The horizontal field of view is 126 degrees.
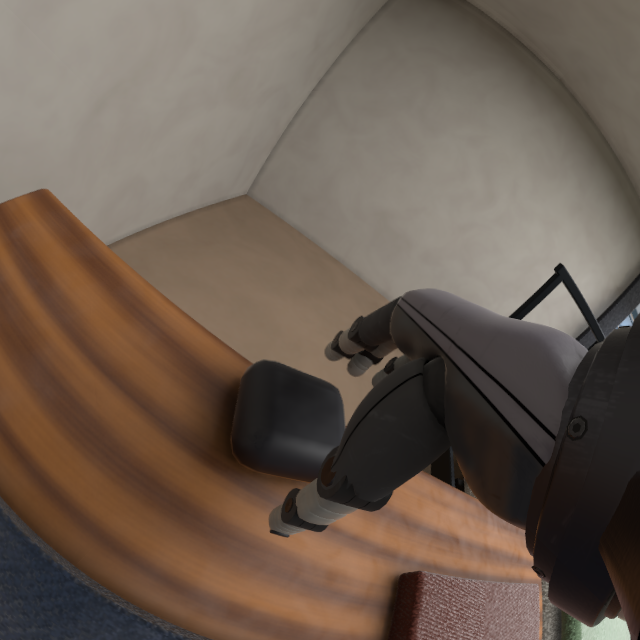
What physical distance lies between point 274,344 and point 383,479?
1.394 m

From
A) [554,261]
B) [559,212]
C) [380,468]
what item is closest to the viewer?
[380,468]

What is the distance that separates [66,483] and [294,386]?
17.0 centimetres

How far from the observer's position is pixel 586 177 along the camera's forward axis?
5.155 ft

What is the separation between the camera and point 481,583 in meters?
0.171

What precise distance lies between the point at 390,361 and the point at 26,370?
0.258 m

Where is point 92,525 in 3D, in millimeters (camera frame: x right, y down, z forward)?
(-127, 115, 98)

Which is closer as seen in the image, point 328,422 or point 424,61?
point 328,422

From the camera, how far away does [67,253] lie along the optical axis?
7.65 inches

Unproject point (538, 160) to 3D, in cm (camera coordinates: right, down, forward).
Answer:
(181.3, -132.4, 168.1)

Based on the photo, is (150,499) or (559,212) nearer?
(150,499)

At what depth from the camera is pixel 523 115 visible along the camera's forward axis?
153.1 cm

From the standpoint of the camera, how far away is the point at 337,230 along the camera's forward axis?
2.482m

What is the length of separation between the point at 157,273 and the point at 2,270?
1.266 metres

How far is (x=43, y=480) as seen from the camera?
0.307ft

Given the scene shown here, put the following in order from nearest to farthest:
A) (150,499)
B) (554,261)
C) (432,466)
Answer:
(150,499), (432,466), (554,261)

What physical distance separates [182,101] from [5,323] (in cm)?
130.4

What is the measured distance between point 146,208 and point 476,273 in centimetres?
256.9

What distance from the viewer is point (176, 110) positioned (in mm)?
940

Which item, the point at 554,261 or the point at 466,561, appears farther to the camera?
the point at 554,261

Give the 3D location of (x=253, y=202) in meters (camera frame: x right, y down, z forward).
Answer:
(-0.602, -1.065, 2.449)

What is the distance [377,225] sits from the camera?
2372 mm

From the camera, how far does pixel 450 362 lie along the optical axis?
0.068 metres
